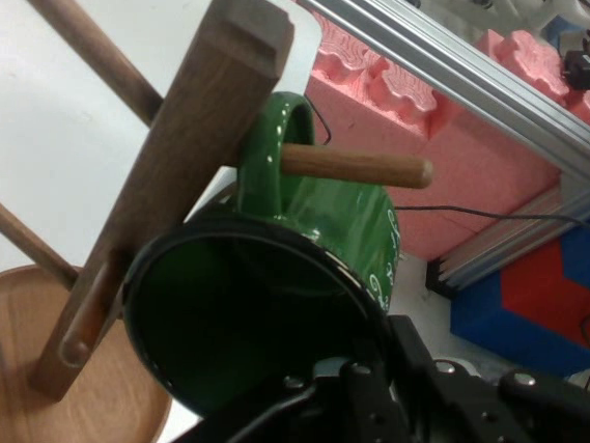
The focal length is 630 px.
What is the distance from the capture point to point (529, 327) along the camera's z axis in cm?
128.6

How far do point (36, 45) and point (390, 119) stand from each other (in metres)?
0.712

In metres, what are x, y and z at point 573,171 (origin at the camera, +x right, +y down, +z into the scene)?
(0.470, -0.084, 1.078)

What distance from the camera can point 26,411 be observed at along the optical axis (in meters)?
0.377

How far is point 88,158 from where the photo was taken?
498 millimetres

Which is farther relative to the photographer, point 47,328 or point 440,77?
point 440,77

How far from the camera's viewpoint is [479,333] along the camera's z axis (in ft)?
4.414

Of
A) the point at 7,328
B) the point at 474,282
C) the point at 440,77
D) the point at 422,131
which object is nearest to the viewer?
the point at 7,328

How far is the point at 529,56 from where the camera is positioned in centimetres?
106.4

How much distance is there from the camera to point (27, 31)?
0.527m

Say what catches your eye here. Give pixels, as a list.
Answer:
- green mug (260, 323)
- wooden mug rack (174, 175)

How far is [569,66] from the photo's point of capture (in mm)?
1081

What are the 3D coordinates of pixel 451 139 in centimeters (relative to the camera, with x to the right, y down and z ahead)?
(27.8, -14.6, 112.7)

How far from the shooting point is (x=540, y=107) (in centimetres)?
102.3

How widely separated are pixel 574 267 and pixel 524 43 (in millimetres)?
404

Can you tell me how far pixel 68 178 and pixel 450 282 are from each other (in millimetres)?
1048

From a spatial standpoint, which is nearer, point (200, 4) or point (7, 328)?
point (7, 328)

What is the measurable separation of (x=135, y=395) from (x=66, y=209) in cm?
15.0
